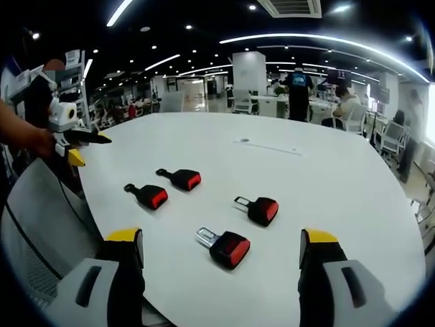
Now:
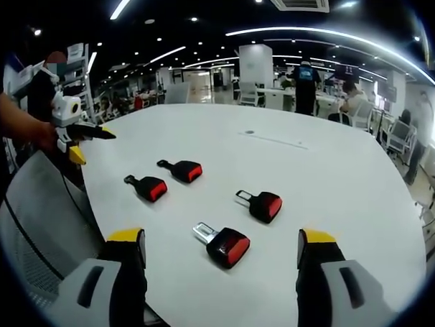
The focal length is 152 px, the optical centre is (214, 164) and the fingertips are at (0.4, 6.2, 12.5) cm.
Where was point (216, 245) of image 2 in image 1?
[218, 248]
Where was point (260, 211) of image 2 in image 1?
[258, 215]
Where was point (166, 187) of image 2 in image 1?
[166, 195]
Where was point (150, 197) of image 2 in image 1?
[151, 205]
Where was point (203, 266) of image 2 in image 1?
[206, 268]
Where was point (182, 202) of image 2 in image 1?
[183, 209]
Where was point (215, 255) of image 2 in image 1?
[218, 257]
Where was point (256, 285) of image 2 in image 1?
[258, 284]
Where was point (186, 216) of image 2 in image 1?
[188, 222]
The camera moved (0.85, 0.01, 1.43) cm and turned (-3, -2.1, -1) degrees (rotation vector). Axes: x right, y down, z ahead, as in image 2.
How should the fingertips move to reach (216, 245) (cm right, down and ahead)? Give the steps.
Match in image 1: (218, 248)
Lens distortion: too large to triangulate
Depth by eye ≈ 18.5 cm
Right of the camera ≈ 0.2 cm
Down from the camera ≈ 11.0 cm
Offset = (right, down, depth) − fingertips = (0.2, 11.0, 18.5) − (0.4, 6.2, 12.5) = (-0.2, 4.8, 6.0) cm
Is that point where the fingertips would close? no
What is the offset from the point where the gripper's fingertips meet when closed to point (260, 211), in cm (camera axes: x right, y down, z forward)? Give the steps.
Match in image 1: (258, 215)
Lens distortion: small
With the camera's turn undone = (258, 215) rotated by (3, 2.1, 1) degrees = (263, 208)
Shift in x = 263 − 260 = 3 px, too small to triangulate
Depth by eye ≈ 23.8 cm
Right of the camera ≈ 7.7 cm
Down from the camera ≈ 7.8 cm
Offset = (right, down, depth) − fingertips = (7.7, 7.8, 23.8) − (0.4, 6.2, 12.5) = (7.3, 1.6, 11.3) cm
Is that point where the fingertips would close? no
